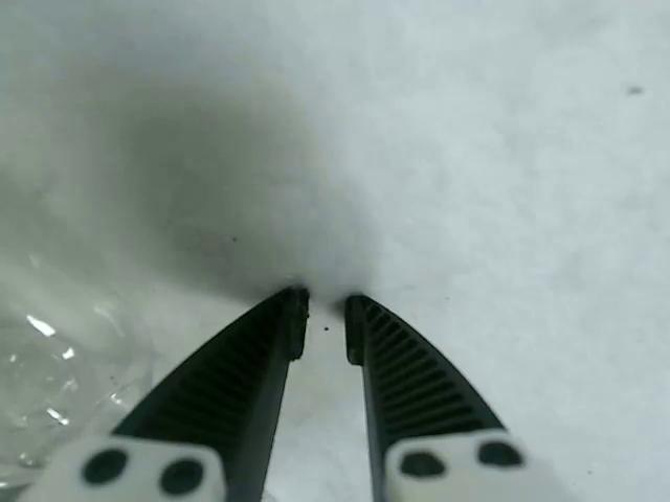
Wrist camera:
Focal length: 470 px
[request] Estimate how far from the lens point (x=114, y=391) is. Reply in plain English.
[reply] The depth is 0.156m.
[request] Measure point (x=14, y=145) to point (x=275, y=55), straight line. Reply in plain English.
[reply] roughly 0.068m
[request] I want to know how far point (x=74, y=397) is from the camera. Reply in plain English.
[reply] It's roughly 0.156m from the lens.
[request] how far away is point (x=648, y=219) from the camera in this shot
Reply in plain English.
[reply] About 0.114m from the camera.
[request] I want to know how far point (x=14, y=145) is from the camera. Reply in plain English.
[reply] 0.113m, roughly.
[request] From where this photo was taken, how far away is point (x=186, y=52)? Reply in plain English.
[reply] I'd estimate 0.097m.
